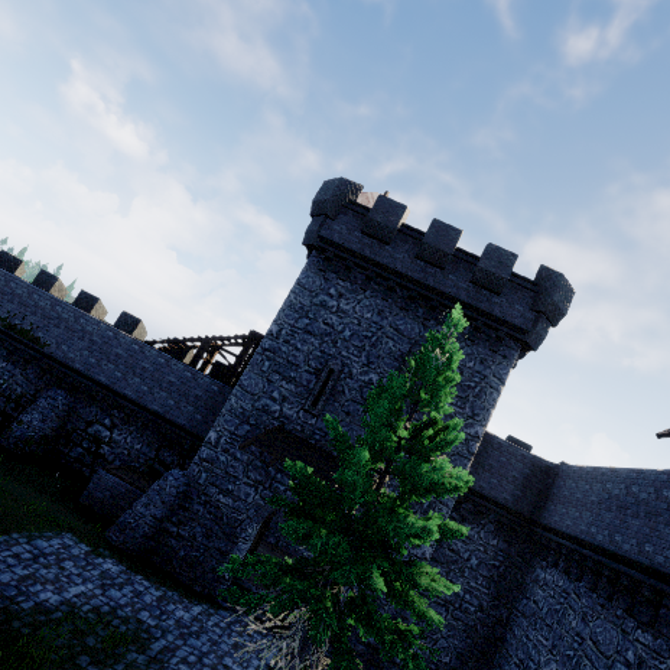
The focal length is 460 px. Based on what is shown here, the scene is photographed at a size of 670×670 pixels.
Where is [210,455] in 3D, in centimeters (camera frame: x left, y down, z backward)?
(486, 475, -1855)

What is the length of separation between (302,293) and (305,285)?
0.41m

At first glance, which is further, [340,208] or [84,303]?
[84,303]

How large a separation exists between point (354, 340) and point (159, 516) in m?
9.95

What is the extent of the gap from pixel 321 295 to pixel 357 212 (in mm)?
3959

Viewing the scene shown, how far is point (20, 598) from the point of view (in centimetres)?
1194

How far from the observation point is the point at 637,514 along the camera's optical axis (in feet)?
40.3

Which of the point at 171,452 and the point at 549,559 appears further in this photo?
the point at 171,452

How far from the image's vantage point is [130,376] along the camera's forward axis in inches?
901

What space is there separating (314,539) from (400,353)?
435 inches

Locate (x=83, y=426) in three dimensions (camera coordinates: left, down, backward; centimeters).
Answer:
(1197, 439, -2295)

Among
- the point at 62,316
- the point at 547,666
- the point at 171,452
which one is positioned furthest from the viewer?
the point at 62,316

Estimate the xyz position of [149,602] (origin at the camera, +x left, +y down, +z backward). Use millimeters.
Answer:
(5584, 8127, -14388)

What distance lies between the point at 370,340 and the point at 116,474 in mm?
12013

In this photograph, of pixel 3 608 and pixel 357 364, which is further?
pixel 357 364

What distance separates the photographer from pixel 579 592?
14.2 m

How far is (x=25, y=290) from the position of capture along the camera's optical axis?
24440mm

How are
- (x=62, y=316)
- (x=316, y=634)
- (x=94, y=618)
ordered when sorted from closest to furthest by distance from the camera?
1. (x=316, y=634)
2. (x=94, y=618)
3. (x=62, y=316)

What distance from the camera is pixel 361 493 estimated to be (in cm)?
961

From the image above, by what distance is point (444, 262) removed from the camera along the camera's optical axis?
19.0 m

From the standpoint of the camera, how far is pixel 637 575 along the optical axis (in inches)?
444

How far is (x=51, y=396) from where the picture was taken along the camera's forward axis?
2266 centimetres

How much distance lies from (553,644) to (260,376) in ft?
45.5
